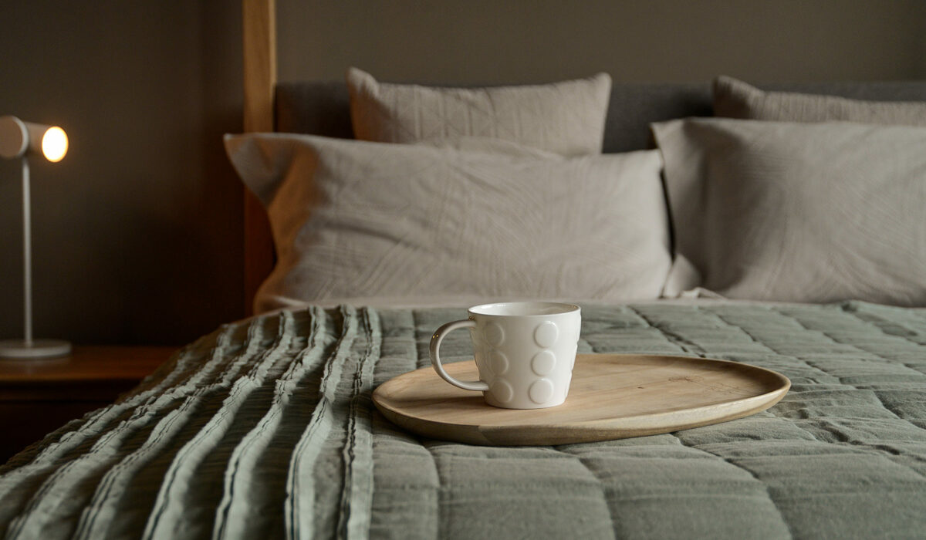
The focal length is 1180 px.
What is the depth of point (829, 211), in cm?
170.8
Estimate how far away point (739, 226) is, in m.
1.772
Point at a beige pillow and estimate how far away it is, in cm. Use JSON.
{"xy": [454, 220], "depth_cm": 169.6}
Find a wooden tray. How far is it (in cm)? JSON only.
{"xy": [588, 399], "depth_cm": 95.3}
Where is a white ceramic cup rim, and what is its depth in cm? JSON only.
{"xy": [523, 308], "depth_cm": 98.2}
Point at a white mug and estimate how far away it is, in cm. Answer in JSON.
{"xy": [518, 352], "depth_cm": 92.5}
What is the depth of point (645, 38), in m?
2.297
